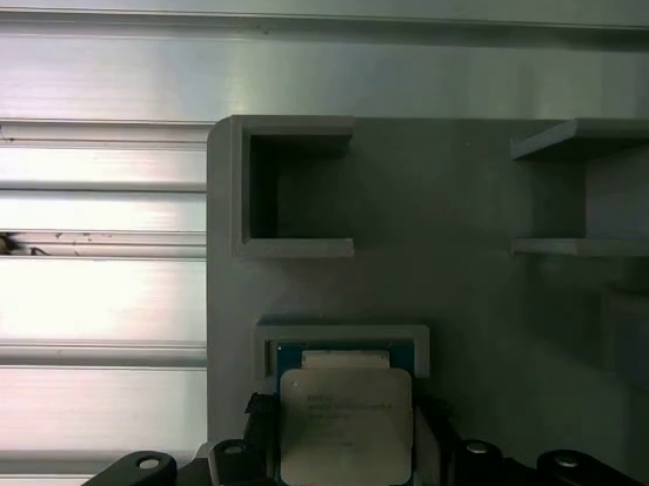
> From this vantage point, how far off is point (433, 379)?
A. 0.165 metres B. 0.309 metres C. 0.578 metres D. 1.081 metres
A
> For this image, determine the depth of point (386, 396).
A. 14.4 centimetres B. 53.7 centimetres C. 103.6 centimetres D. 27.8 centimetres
A
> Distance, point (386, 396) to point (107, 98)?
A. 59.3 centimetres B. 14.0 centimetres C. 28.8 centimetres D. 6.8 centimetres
B
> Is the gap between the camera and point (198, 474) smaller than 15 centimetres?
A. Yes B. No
A
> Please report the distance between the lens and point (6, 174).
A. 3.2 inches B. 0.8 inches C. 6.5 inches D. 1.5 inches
C
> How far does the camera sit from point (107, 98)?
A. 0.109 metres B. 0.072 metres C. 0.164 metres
C
